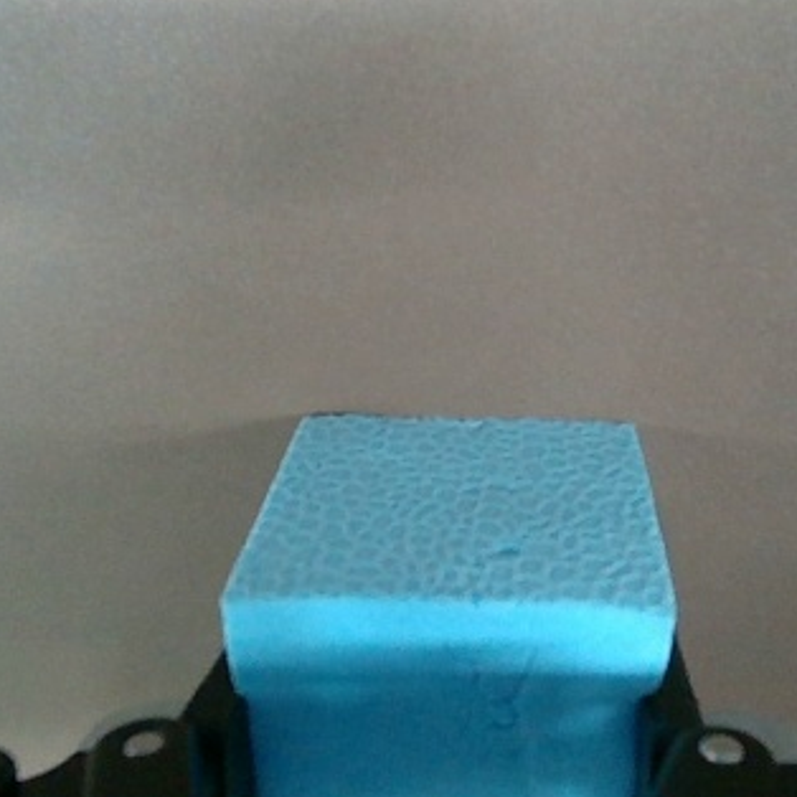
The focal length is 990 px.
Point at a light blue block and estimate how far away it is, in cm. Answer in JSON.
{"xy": [447, 610], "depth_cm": 12.4}
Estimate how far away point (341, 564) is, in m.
0.130
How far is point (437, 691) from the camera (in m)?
0.126
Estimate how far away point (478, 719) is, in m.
0.128
